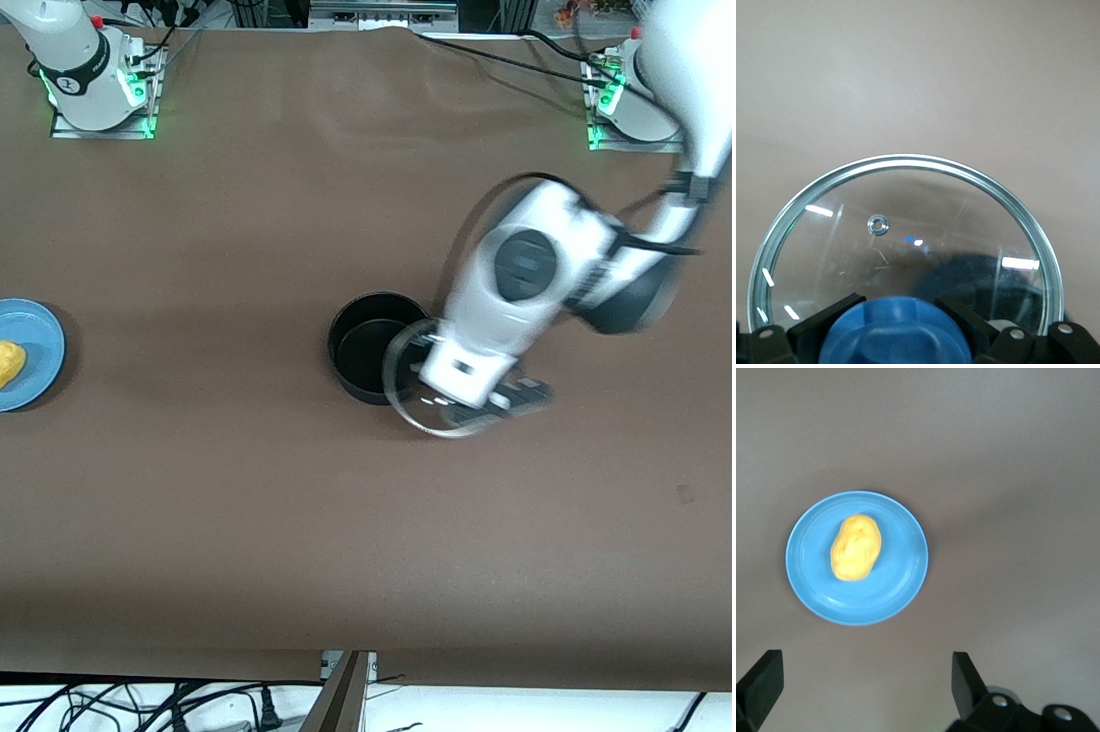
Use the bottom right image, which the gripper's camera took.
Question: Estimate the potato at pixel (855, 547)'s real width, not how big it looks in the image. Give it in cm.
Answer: 6.1

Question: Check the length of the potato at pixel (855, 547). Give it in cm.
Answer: 9.2

